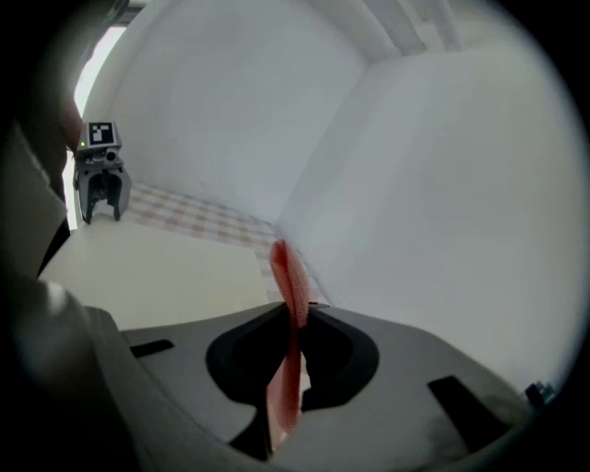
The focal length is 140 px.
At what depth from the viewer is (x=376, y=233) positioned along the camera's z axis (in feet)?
1.113

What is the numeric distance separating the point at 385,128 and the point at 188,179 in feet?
2.539

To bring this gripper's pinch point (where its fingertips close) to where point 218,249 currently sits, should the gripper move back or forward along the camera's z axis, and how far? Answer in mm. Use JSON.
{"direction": "forward", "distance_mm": 144}

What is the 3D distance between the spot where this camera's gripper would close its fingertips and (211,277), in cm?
15.4

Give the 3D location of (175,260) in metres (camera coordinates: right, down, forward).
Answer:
(-0.189, 0.044, 0.176)

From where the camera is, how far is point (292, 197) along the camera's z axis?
0.691 meters

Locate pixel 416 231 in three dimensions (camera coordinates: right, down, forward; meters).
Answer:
(0.276, -0.002, 0.263)

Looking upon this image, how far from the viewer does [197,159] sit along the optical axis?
454mm

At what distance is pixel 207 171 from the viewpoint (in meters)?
0.495

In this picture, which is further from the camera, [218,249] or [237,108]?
[237,108]

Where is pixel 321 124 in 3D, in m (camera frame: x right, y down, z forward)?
(0.125, -0.541, 0.591)

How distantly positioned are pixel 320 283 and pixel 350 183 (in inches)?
13.54

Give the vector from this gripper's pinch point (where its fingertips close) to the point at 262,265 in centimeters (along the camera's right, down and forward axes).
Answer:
(-8.7, 3.9, 26.4)

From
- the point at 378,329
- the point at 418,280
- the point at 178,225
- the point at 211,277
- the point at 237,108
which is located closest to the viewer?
the point at 378,329

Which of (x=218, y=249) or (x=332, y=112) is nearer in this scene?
(x=218, y=249)

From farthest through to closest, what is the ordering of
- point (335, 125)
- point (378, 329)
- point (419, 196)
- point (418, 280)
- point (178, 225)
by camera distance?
point (335, 125)
point (178, 225)
point (419, 196)
point (418, 280)
point (378, 329)

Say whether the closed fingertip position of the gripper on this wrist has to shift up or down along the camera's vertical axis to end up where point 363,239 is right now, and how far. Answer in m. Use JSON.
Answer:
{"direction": "up", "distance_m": 0.034}

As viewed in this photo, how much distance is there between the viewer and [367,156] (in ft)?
1.334

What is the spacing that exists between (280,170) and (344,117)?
403mm

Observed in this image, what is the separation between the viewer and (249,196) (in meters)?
0.633

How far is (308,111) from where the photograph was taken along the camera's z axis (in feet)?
1.743

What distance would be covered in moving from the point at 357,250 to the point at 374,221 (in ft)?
0.305

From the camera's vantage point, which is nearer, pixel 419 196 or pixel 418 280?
pixel 418 280

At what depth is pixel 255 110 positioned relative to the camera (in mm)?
451

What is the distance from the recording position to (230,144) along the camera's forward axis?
0.485 meters

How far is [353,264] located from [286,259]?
1.039ft

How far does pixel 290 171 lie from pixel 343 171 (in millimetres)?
285
